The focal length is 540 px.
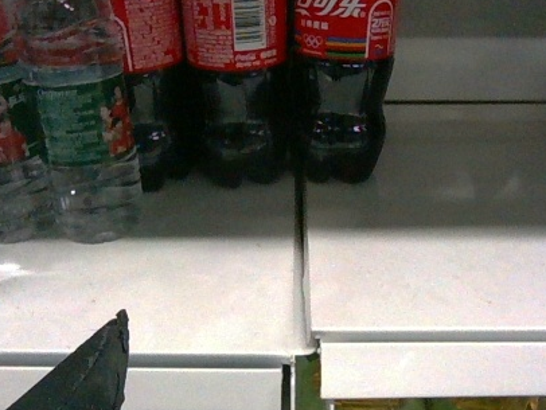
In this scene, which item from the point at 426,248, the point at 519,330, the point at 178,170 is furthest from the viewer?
the point at 178,170

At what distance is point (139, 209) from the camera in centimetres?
40.7

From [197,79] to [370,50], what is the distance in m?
0.133

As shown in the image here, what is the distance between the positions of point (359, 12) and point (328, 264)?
0.176 metres

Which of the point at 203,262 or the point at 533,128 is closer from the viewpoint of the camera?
the point at 203,262

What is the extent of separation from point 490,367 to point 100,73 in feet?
0.942

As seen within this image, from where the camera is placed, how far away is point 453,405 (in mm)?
360

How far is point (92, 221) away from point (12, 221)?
0.056m

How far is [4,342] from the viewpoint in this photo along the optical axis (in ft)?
1.012

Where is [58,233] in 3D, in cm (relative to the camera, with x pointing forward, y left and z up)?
(40.1, 15.8, -2.1)

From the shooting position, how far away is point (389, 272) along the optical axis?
337mm

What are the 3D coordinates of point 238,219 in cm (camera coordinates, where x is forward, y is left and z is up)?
(41.8, 2.6, -1.2)

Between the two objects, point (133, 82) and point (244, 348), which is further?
point (133, 82)

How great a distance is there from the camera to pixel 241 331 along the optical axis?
0.314 meters

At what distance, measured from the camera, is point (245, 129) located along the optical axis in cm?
42.9

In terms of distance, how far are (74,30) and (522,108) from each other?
46.0 cm

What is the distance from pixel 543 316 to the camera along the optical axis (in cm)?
29.5

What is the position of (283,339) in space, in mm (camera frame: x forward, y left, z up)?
(307, -6, -78)

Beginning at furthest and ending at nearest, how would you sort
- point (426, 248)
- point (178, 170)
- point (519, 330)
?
point (178, 170) → point (426, 248) → point (519, 330)

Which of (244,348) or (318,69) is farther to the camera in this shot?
(318,69)

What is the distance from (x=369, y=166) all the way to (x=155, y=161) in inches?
6.85

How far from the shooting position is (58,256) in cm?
37.8

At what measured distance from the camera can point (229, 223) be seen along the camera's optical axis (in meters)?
0.412
